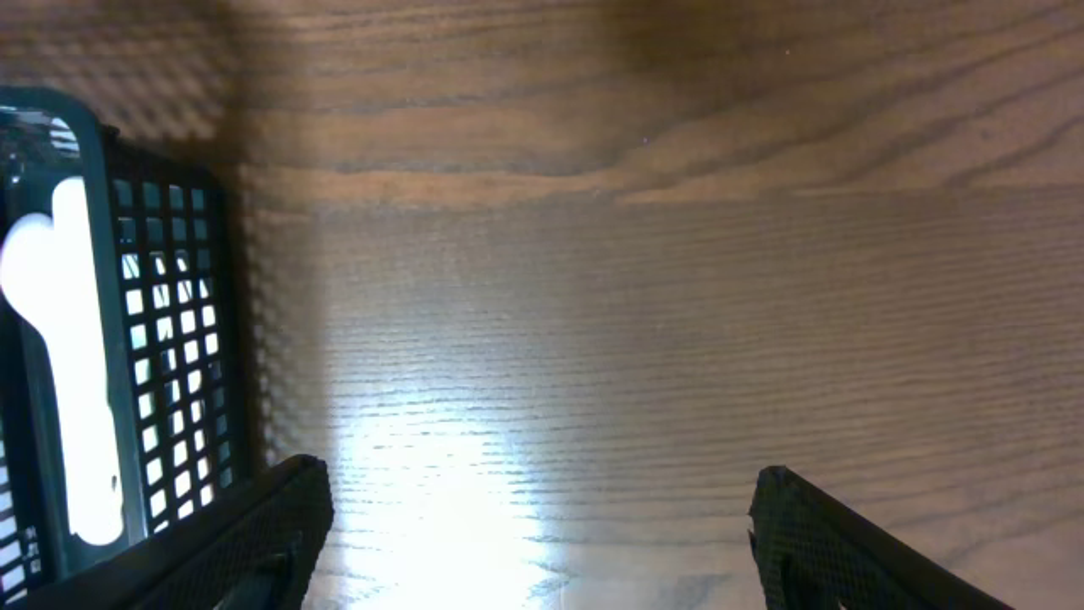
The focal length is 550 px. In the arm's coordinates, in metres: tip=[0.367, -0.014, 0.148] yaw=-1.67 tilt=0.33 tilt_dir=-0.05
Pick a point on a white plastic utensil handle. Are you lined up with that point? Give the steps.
White plastic utensil handle: at (46, 255)
Spot straight below the gripper: (545, 344)
Offset right in the image ≈ -0.222 m
Offset up in the image ≈ 0.041 m
Image right, in the arm's axes = (cos(yaw), sin(yaw)) = (cos(-1.67), sin(-1.67)) = (-0.099, -0.995)
Image up, in the arm's axes = (-sin(yaw), cos(yaw)) = (0.995, -0.099)
Move = offset right * image right + offset up * image up = -0.222 * (-0.099, -0.995) + 0.041 * (0.995, -0.099) = (0.063, 0.217) m
New position = tip + move = (0.367, -0.014) + (0.063, 0.217) = (0.430, 0.203) m
Length of the move = sqrt(0.063^2 + 0.217^2) = 0.226 m
Lined up (within 0.02 m)? 0.226 >= 0.02, so no
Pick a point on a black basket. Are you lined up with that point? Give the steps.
Black basket: at (156, 200)
Spot straight below the gripper: (545, 344)
Offset right in the image ≈ -0.139 m
Offset up in the image ≈ 0.061 m
Image right, in the arm's axes = (cos(yaw), sin(yaw)) = (cos(-1.67), sin(-1.67)) = (-0.099, -0.995)
Image up, in the arm's axes = (-sin(yaw), cos(yaw)) = (0.995, -0.099)
Move = offset right * image right + offset up * image up = -0.139 * (-0.099, -0.995) + 0.061 * (0.995, -0.099) = (0.074, 0.132) m
New position = tip + move = (0.367, -0.014) + (0.074, 0.132) = (0.441, 0.118) m
Length of the move = sqrt(0.074^2 + 0.132^2) = 0.151 m
Lined up (within 0.02 m)? 0.151 >= 0.02, so no
